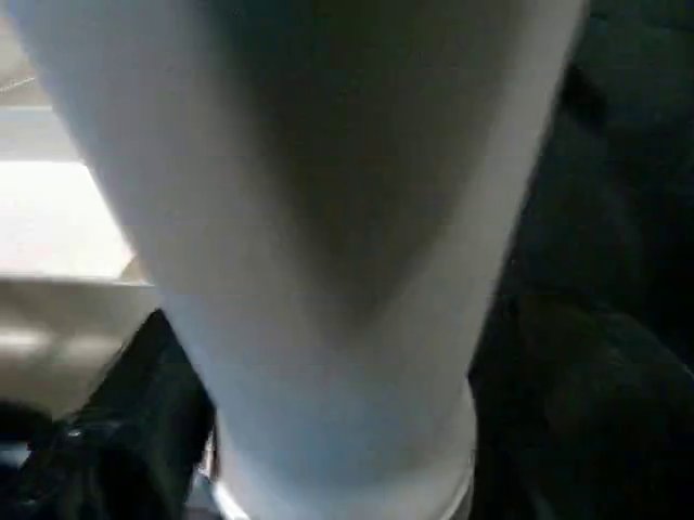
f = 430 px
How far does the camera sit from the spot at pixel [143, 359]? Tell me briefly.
6.7 cm, roughly.

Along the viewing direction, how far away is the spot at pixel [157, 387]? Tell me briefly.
Somewhere near 6.3 cm.

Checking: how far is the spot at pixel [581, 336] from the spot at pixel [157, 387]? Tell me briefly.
~6.8 cm

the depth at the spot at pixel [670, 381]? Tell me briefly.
Roughly 6.3 cm.

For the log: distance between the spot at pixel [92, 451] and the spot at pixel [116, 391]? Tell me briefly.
Straight line: 0.9 cm.

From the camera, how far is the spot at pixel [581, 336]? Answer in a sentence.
I'd say 7.3 cm.

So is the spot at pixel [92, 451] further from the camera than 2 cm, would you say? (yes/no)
yes

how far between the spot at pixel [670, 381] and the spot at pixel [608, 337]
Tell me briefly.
About 1.1 cm apart.

